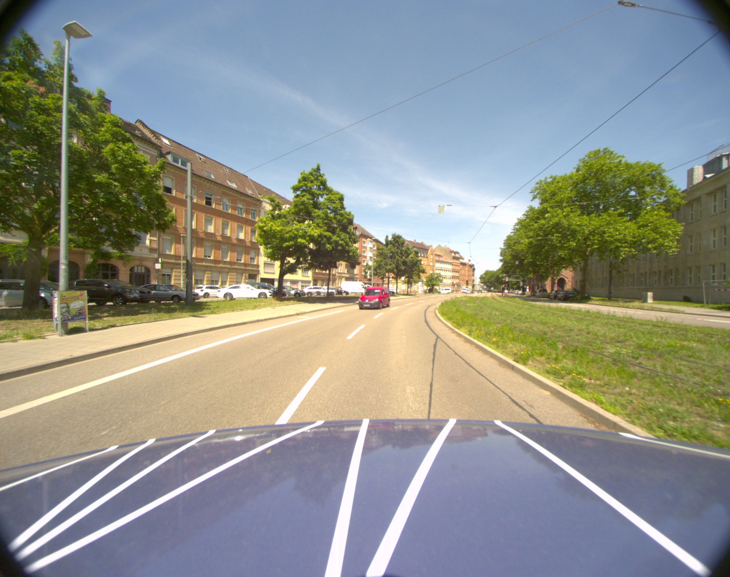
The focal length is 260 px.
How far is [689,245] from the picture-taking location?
1131 inches

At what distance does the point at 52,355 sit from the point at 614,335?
50.6 feet

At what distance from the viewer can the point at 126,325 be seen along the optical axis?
976 cm

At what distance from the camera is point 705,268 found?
26031 millimetres

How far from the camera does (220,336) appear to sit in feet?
29.5

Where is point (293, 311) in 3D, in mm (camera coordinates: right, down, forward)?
(-4933, 1370, 17217)

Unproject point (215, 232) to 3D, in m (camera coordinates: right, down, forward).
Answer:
(-19.75, -7.65, 33.64)

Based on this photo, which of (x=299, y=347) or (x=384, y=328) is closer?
(x=299, y=347)

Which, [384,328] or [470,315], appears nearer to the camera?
[384,328]

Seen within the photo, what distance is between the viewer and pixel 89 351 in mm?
6318

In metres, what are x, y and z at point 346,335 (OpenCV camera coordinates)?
(-0.73, 1.58, 9.19)

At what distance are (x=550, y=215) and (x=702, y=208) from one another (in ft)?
46.9

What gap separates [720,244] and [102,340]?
149 ft

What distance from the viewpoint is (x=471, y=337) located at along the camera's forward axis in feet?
24.6

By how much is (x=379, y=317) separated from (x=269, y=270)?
107 feet

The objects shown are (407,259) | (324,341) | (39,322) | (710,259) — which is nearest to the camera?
(324,341)

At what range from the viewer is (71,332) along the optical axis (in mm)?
7785

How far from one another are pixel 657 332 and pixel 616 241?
20.5 meters

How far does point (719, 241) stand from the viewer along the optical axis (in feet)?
80.8

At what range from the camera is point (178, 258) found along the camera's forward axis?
29.5 m

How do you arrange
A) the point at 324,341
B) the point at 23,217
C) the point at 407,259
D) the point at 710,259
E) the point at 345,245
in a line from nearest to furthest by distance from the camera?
1. the point at 324,341
2. the point at 23,217
3. the point at 345,245
4. the point at 710,259
5. the point at 407,259

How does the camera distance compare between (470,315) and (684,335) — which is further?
(470,315)

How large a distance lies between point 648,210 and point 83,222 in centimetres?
4292
